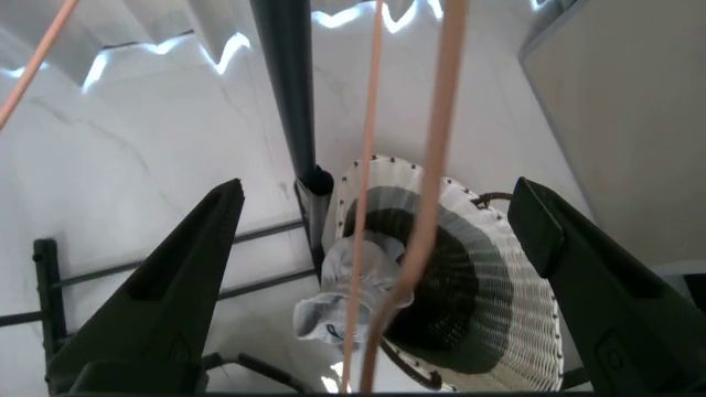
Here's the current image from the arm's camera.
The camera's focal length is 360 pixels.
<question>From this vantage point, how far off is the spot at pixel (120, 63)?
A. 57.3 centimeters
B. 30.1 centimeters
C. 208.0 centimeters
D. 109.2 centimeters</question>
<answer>D</answer>
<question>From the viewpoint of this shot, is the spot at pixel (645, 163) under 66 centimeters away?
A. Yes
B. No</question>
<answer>B</answer>
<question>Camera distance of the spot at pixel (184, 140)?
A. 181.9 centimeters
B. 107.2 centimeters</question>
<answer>B</answer>
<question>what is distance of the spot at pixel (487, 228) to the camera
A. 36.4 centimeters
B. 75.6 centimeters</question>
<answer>B</answer>
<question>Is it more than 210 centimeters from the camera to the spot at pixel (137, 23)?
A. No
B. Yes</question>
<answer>A</answer>
